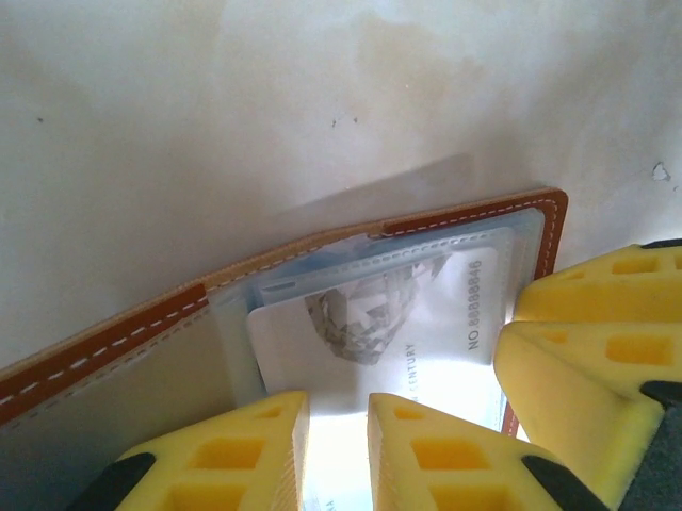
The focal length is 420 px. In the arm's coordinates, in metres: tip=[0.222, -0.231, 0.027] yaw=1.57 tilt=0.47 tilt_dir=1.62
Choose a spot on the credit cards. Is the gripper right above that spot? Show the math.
Credit cards: at (394, 331)
Spot straight below the gripper: (331, 402)
Error right in the picture: about 0.016 m
Error up in the picture: about 0.015 m
Picture right, in the arm's axes = (cos(yaw), sin(yaw)) = (cos(1.57), sin(1.57)) = (0.001, 1.000)
Picture up, in the arm's axes = (-sin(yaw), cos(yaw)) = (-1.000, 0.001)
Move = error right * picture right + error up * picture up = 0.016 * (0.001, 1.000) + 0.015 * (-1.000, 0.001) = (-0.015, 0.016) m
Target = tip + move = (0.222, -0.231) + (-0.015, 0.016) = (0.207, -0.215) m
Length of the move = sqrt((-0.015)^2 + 0.016^2) = 0.022 m
Lined up (within 0.02 m)? 0.022 >= 0.02, so no
